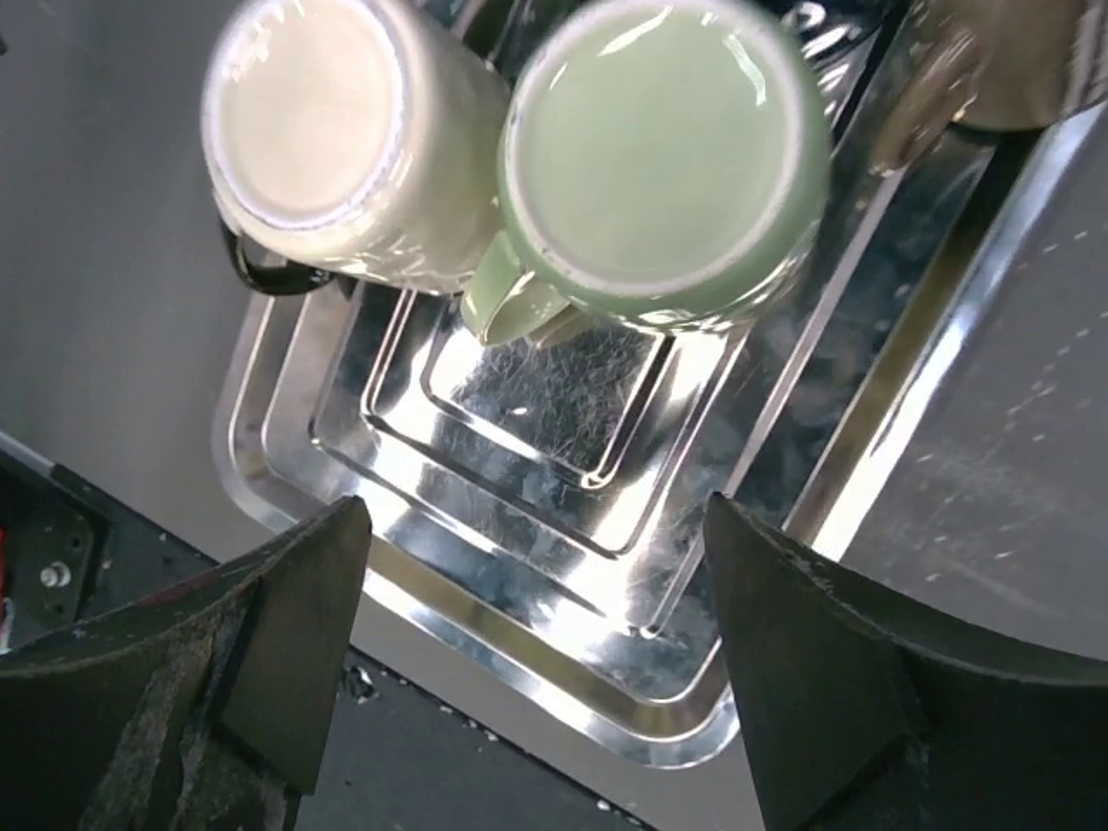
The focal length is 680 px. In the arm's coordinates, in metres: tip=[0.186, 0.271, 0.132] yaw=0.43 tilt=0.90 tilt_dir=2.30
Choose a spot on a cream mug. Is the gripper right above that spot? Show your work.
Cream mug: at (329, 130)
Where the gripper would land: (644, 466)
Error right in the image ≈ -0.072 m
Error up in the image ≈ 0.100 m
Image right, in the arm's axes = (cos(yaw), sin(yaw)) = (cos(0.43), sin(0.43)) = (0.909, 0.417)
Image up, in the arm's axes = (-sin(yaw), cos(yaw)) = (-0.417, 0.909)
Move = error right × image right + error up × image up = -0.072 × (0.909, 0.417) + 0.100 × (-0.417, 0.909) = (-0.107, 0.061) m
Goal = tip + move = (0.186, 0.271) + (-0.107, 0.061) = (0.079, 0.332) m
Length of the move = √((-0.107)² + 0.061²) = 0.123 m
Lined up (within 0.02 m)? 0.123 ≥ 0.02, so no
